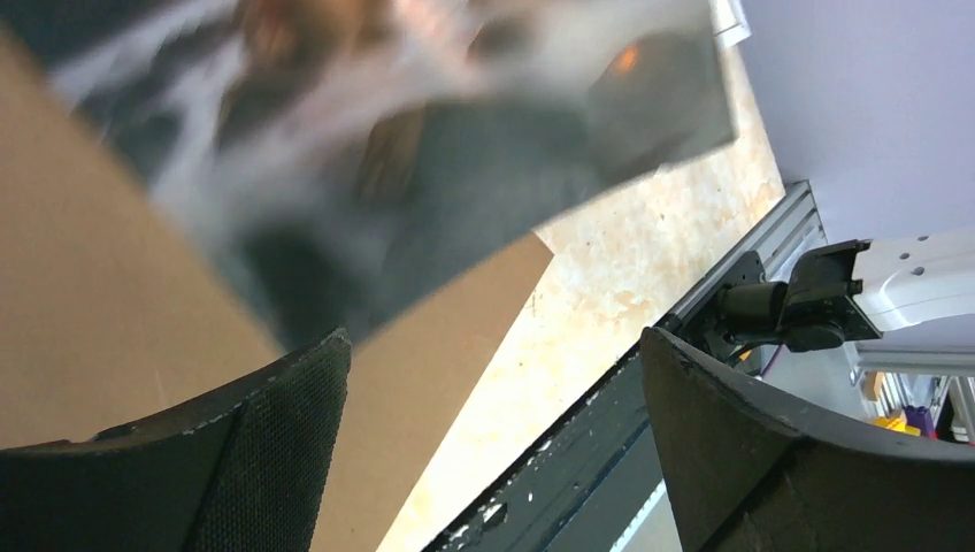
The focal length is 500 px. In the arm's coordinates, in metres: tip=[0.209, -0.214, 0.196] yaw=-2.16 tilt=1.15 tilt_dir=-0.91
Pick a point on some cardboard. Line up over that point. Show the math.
Cardboard: at (127, 336)
Going straight down, the gripper lands at: (321, 351)
Offset right in the picture ≈ -0.096 m
Offset up in the picture ≈ 0.005 m
Picture right, in the arm's axes = (cos(yaw), sin(yaw)) = (cos(-2.16), sin(-2.16)) = (-0.556, -0.831)
Picture up, in the arm's axes = (-sin(yaw), cos(yaw)) = (0.831, -0.556)
Move = offset right · picture right + offset up · picture up = -0.096 · (-0.556, -0.831) + 0.005 · (0.831, -0.556) = (0.058, 0.077) m
New position = tip + move = (0.209, -0.214) + (0.058, 0.077) = (0.267, -0.137) m
Distance to move = √(0.058² + 0.077²) = 0.096 m
Already lined up (within 0.02 m)? 0.096 ≥ 0.02, so no
